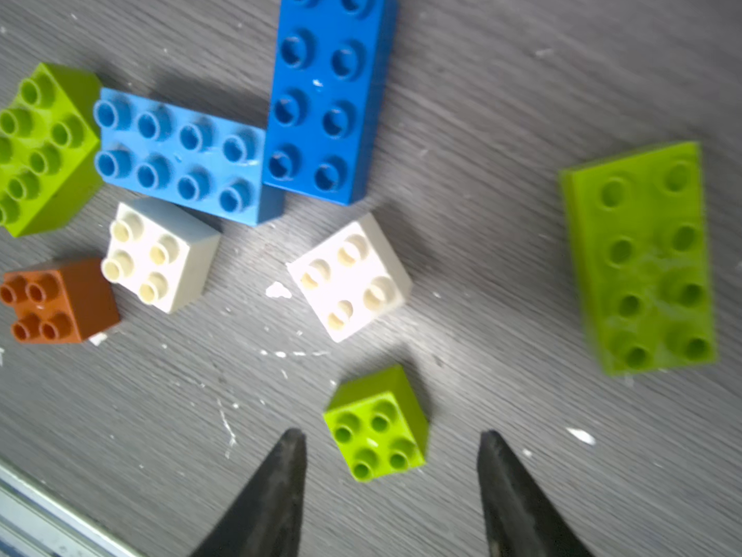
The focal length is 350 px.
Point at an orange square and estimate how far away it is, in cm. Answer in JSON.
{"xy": [59, 300], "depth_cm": 14.8}
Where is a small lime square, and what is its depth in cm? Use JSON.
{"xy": [378, 421], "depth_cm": 13.0}
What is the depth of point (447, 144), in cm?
12.2
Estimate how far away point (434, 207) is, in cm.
12.8
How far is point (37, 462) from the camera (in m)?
0.206
